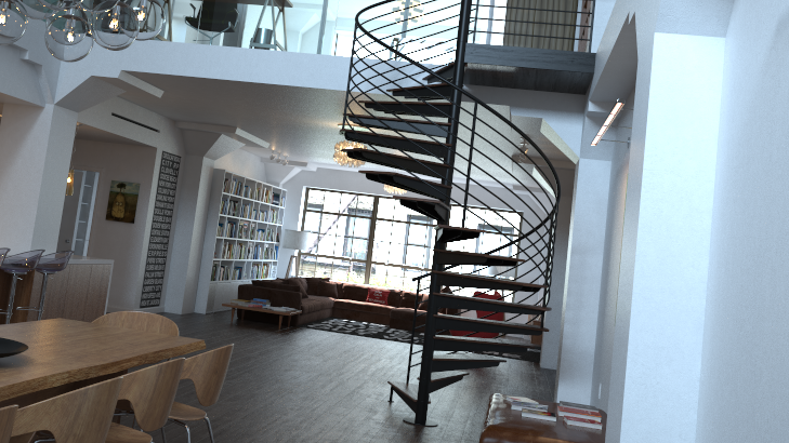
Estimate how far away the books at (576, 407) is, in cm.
694.9
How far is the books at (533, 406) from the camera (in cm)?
667.5
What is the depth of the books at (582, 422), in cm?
632.1
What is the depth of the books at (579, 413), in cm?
664.4
